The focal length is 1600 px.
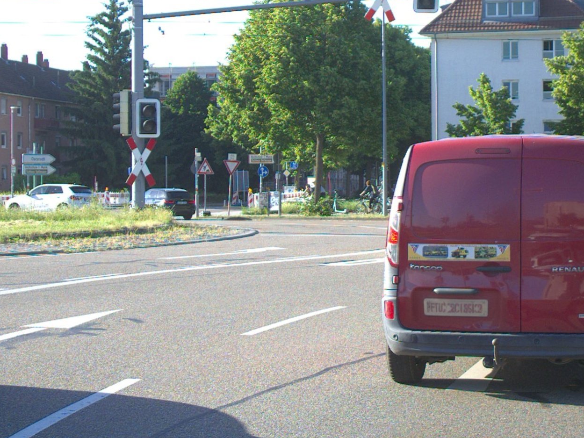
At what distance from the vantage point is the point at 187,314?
16.3m

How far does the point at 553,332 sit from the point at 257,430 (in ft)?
6.78

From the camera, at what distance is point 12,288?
62.9 ft

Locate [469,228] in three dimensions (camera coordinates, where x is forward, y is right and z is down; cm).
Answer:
(1040, 115, 6)

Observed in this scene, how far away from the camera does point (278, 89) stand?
70768mm

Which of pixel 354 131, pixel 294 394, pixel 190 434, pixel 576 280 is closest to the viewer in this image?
pixel 190 434

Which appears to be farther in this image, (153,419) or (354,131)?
(354,131)

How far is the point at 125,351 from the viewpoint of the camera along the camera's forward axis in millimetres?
13199

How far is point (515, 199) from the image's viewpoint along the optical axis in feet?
33.9

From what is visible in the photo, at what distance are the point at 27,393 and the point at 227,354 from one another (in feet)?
8.54

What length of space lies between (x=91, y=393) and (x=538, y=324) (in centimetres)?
310

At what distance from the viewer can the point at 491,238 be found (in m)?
10.4

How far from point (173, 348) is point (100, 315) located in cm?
276

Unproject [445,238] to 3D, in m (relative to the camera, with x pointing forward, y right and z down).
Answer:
(10.48, 1.00, 0.13)

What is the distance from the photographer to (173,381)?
1167 cm

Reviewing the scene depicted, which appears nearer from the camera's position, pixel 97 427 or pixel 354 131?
pixel 97 427

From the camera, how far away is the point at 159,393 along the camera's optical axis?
11077 mm

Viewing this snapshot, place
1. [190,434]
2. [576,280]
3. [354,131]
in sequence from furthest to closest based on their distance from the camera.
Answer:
1. [354,131]
2. [576,280]
3. [190,434]

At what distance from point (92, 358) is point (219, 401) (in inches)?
95.8

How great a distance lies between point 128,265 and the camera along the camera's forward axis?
23.7m

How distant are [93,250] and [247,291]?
29.5ft

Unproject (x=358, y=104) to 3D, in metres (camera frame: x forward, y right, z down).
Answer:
(70.03, 2.90, -4.96)

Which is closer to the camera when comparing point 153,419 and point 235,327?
point 153,419
